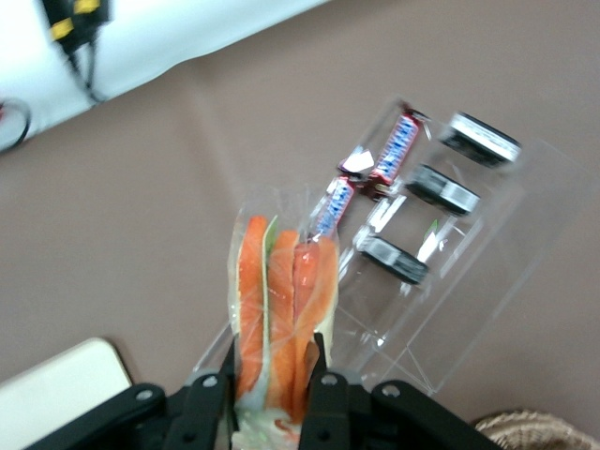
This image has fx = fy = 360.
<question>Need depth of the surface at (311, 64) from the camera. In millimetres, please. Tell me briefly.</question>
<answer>In this image, the depth of the surface at (311, 64) is roughly 559 mm.</answer>
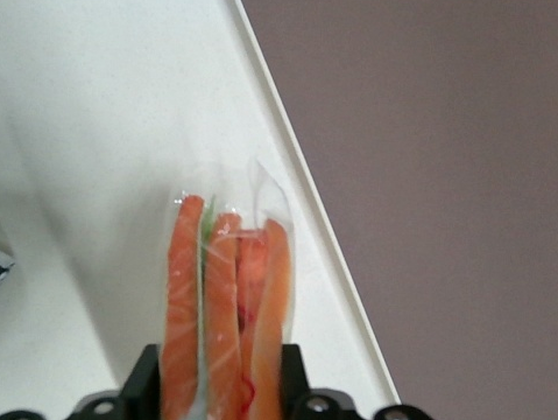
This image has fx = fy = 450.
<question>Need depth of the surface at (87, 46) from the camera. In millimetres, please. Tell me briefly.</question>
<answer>In this image, the depth of the surface at (87, 46) is roughly 234 mm.</answer>
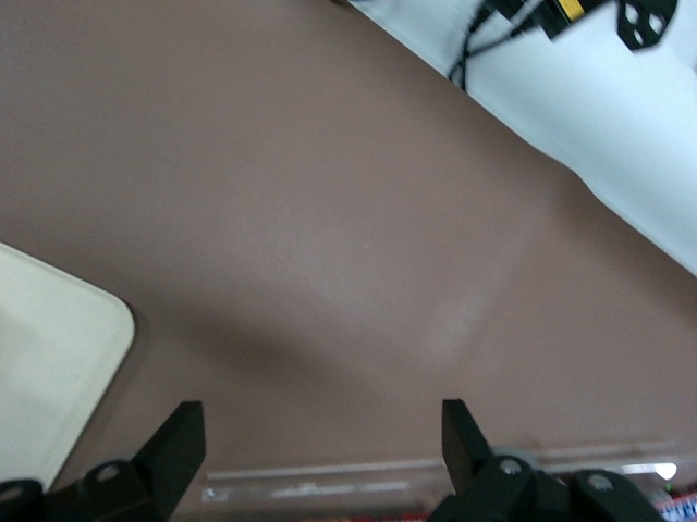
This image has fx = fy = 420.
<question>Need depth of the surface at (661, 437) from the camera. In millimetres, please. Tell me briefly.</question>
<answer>In this image, the depth of the surface at (661, 437) is roughly 479 mm.</answer>
